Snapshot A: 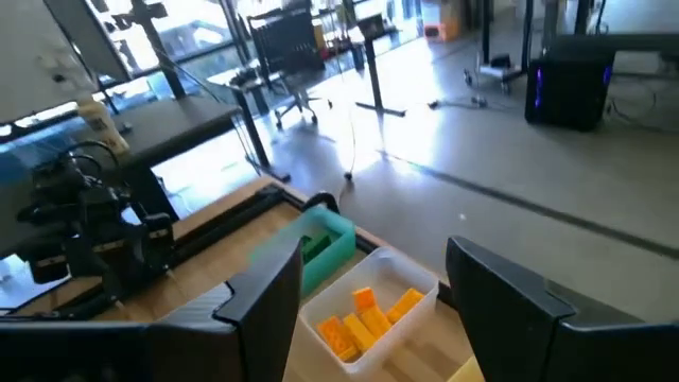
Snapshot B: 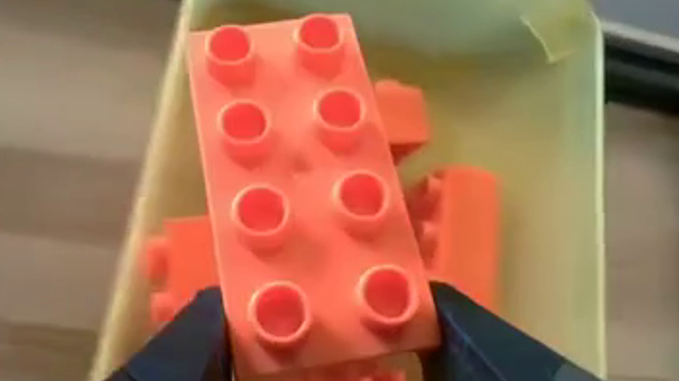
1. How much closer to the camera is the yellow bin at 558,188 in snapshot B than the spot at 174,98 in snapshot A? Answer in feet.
4.1 feet
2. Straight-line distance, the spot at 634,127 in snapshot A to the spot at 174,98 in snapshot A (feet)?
9.7 feet
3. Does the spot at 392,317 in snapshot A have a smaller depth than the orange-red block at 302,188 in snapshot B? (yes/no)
no
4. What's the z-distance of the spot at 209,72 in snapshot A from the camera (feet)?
11.6 feet
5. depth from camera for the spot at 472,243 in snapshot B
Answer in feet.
0.7 feet
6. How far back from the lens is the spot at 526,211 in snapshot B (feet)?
0.7 feet
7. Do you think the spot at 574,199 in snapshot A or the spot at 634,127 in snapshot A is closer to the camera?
the spot at 574,199 in snapshot A
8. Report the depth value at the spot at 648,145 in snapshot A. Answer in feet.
7.3 feet
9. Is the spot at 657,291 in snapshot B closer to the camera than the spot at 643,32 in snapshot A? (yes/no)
yes
